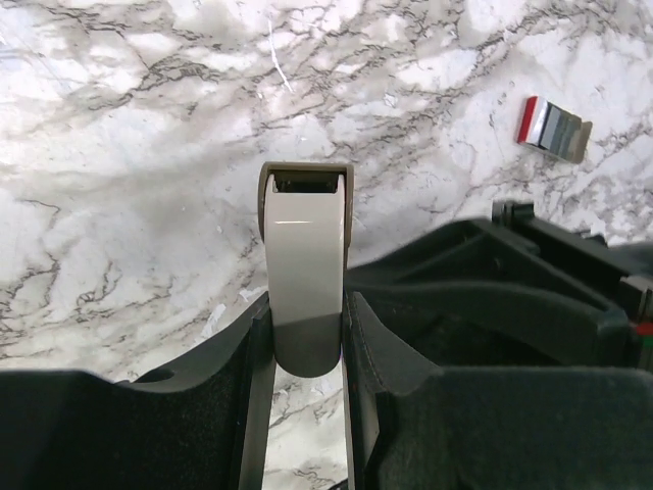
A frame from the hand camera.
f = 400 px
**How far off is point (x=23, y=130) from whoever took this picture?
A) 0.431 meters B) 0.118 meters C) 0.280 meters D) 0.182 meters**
D

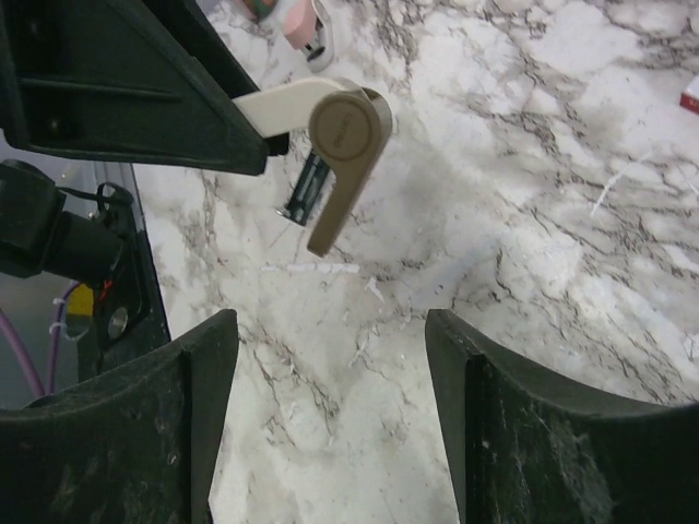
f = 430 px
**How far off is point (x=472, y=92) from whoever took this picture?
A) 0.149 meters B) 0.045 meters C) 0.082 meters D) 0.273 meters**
D

